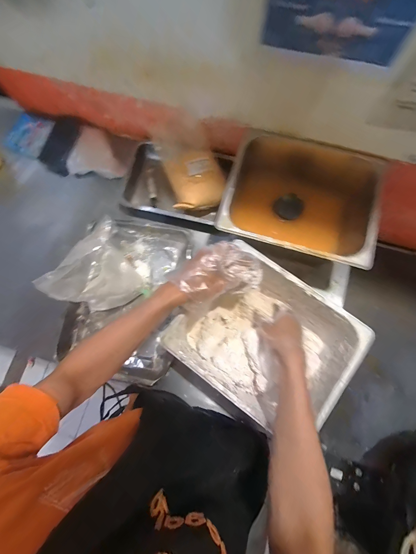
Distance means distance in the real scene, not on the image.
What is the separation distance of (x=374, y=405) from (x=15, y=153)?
1282 mm

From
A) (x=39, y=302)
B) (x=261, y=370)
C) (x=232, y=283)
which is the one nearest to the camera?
(x=232, y=283)

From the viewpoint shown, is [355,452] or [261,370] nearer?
[261,370]

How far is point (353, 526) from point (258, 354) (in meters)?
0.62

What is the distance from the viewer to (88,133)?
67.0cm

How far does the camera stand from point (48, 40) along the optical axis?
59.1 centimetres

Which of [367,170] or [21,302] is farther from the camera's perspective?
[21,302]

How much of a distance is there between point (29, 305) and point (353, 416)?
4.300 feet

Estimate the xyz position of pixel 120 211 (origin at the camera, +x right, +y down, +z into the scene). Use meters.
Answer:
(-0.246, -0.183, 0.670)

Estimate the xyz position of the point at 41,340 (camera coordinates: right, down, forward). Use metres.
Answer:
(-0.831, 0.316, 1.186)

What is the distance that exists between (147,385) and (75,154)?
640 mm

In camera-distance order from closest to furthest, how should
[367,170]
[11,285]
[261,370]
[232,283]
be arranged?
[232,283], [261,370], [367,170], [11,285]

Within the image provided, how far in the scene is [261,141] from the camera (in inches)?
22.37

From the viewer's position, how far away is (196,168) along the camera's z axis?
56.9cm

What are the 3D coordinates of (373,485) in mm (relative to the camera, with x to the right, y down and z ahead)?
(463, 585, 665)

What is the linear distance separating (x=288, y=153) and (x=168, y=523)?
0.70m

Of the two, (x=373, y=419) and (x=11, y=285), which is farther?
(x=11, y=285)

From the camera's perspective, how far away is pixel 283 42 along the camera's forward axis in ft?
1.25

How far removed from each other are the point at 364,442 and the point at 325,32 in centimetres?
98.0

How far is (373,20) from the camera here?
0.33 meters

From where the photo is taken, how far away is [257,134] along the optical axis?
556mm

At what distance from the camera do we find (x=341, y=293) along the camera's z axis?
62.2 centimetres

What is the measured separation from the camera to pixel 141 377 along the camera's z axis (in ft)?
1.73
